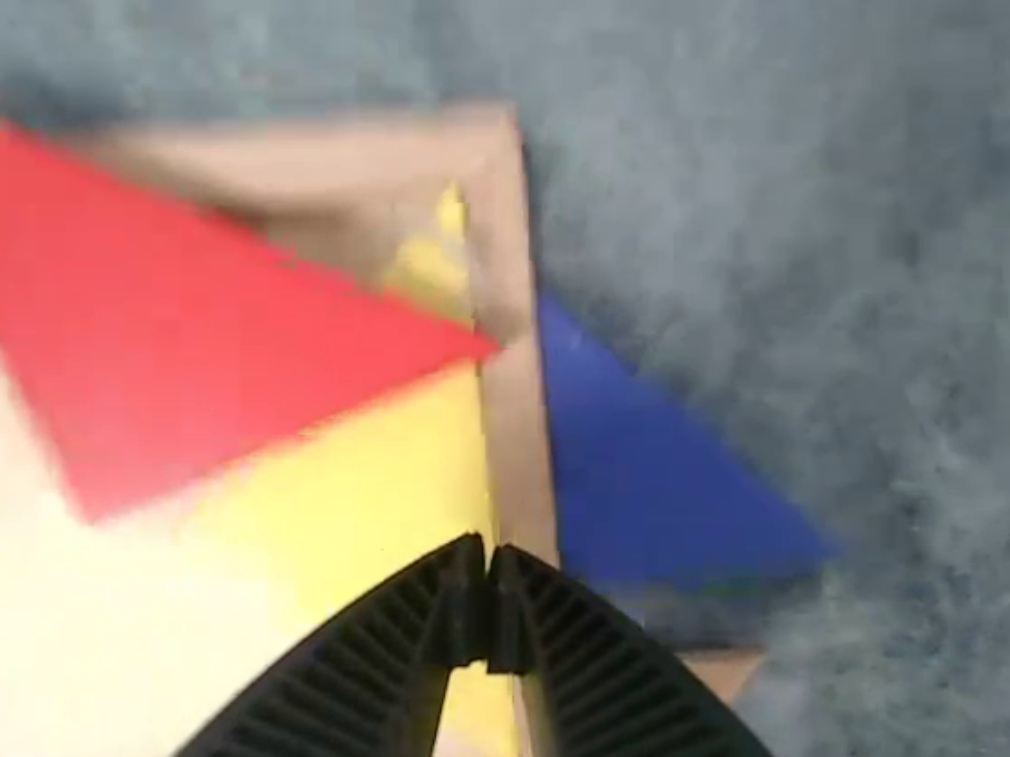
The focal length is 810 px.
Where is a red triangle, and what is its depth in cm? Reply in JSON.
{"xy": [169, 344], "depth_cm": 12.0}
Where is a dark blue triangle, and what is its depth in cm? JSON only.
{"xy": [659, 506], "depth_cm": 13.7}
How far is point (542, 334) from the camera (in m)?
0.13
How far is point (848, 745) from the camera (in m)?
0.15
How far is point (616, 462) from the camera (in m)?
0.14
